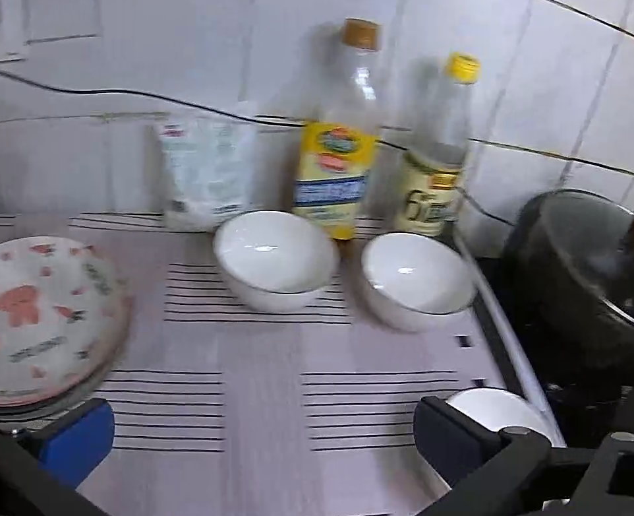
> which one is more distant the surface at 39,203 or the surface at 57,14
The surface at 39,203 is the farther one.
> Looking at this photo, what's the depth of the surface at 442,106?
48.0 centimetres, roughly.
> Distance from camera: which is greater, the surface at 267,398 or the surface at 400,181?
The surface at 400,181, it's more distant.
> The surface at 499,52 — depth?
52.2 centimetres, roughly.
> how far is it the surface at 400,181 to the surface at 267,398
It comes to 27.7 centimetres.
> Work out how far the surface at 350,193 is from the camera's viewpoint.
The camera is 52.2 centimetres from the surface at 350,193.
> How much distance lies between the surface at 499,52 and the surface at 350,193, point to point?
I get 25.6 centimetres.
